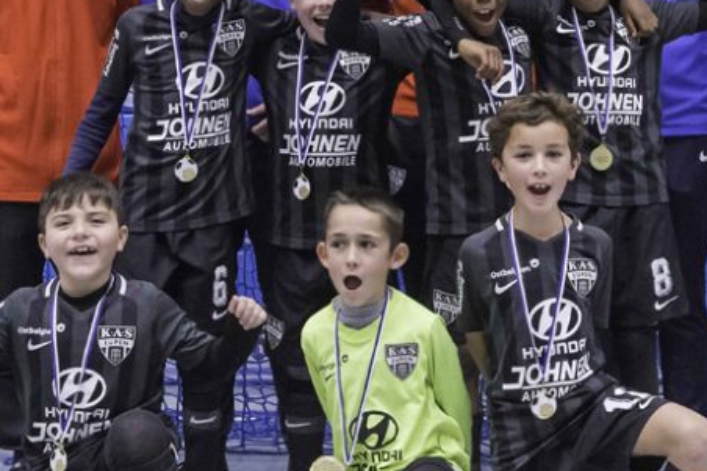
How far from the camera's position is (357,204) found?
3.40 meters

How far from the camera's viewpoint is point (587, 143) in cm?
369

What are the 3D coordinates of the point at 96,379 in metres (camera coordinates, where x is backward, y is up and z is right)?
(-3.42, -0.31, -0.55)

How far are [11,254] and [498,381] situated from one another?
4.52 feet

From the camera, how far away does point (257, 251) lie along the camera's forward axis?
4067 millimetres

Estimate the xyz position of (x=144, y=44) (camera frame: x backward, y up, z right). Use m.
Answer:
(-3.82, 0.47, -0.51)

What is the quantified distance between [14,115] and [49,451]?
3.26 feet

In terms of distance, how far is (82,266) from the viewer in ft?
11.2

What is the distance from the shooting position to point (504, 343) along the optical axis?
3382mm

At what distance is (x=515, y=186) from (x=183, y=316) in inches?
30.9

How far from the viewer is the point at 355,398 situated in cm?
339

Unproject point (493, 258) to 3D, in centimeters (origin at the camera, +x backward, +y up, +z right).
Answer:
(-338, -5, 30)

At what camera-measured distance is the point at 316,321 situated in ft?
11.4

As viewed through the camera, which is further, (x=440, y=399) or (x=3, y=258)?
(x=3, y=258)

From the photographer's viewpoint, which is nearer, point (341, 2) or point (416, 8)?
point (341, 2)

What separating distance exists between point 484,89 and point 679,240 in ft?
2.45

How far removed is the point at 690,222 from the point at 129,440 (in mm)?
1625

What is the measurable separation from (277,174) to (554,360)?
36.6 inches

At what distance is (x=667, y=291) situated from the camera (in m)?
3.74

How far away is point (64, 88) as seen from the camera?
404cm

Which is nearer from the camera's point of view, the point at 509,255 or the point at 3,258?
the point at 509,255
